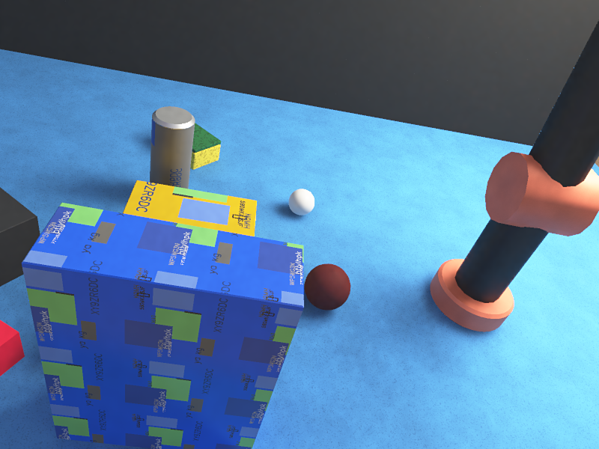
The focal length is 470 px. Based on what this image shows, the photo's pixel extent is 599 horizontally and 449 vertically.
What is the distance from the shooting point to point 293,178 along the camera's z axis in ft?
2.588

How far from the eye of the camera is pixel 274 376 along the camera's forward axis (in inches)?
13.35

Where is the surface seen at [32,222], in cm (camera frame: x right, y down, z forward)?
(-28.1, -0.2, 49.1)

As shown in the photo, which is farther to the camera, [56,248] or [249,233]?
[249,233]

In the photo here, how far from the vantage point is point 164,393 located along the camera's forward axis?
13.94 inches

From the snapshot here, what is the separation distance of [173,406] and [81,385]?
0.228 feet

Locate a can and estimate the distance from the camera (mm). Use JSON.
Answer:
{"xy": [171, 147], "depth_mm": 592}

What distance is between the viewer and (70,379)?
34.2 centimetres

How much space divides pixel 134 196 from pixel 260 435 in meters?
0.313

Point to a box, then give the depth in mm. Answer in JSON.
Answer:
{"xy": [160, 328], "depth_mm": 304}

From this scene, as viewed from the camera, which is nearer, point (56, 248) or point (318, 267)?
point (56, 248)

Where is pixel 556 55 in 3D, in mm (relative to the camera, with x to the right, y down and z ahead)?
(545, -359, 990)

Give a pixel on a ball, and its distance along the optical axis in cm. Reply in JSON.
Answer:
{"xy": [327, 286], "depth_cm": 54.6}

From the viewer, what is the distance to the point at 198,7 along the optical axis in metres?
0.872

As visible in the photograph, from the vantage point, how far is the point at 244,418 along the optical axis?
14.87 inches

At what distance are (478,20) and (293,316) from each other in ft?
2.836

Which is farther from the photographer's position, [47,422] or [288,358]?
[288,358]

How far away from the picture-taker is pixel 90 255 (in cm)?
28.1

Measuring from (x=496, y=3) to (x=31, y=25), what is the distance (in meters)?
0.885

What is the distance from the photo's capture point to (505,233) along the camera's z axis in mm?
548
